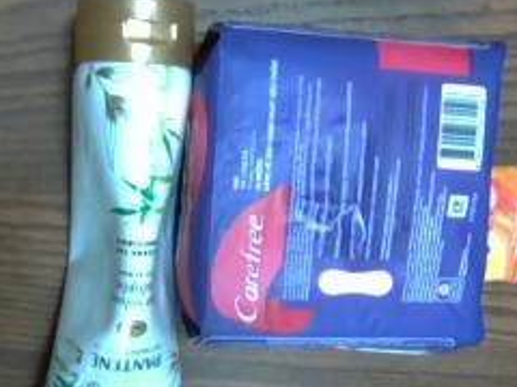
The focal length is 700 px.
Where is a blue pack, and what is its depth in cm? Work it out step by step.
Pixel: (330, 252)
Endpoints: (326, 345), (350, 34)
Size in pixels = √((350 - 326)² + (345 - 34)²) = 312 px
Real size ≈ 12.0 cm
Distance from the camera = focal length × real size / size in pixels = 700 × 12.0 / 312 = 26.9 cm
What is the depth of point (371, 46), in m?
0.264
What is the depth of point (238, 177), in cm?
26.5
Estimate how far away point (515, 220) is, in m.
0.302
